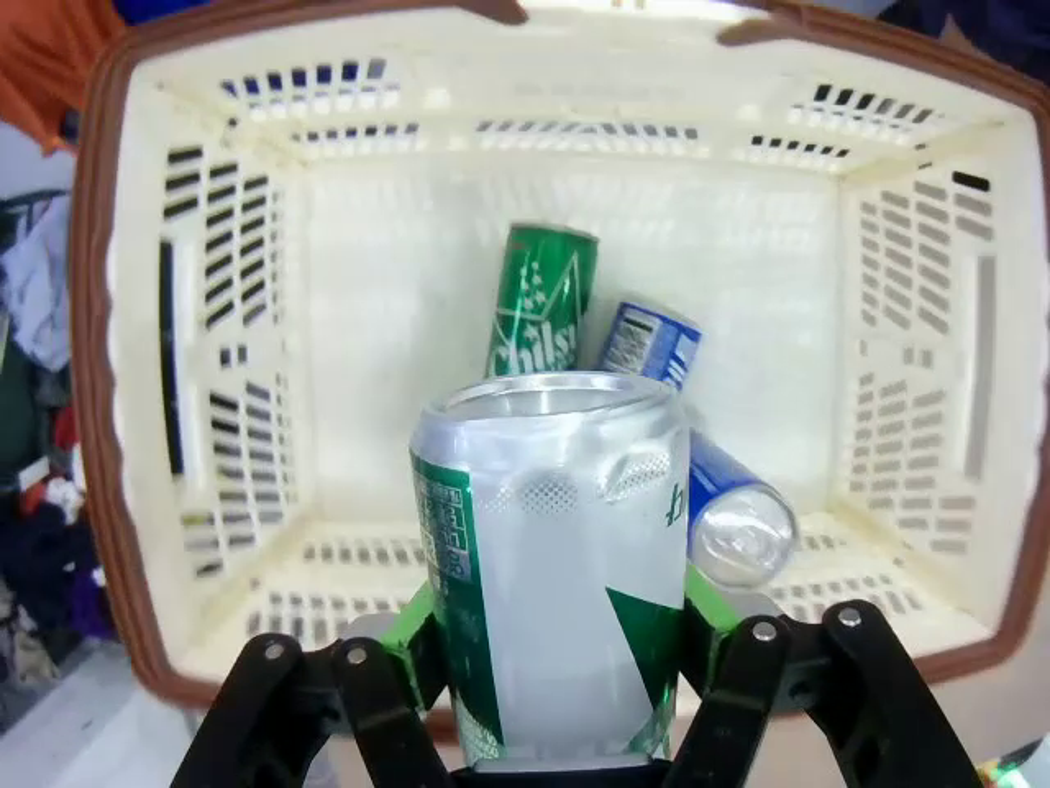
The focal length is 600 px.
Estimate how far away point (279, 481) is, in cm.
32.6
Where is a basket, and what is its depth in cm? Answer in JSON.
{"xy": [814, 181], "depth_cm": 34.5}
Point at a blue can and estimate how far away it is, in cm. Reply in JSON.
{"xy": [650, 343], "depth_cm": 31.5}
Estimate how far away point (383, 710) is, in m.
0.09
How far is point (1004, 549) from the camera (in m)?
0.20
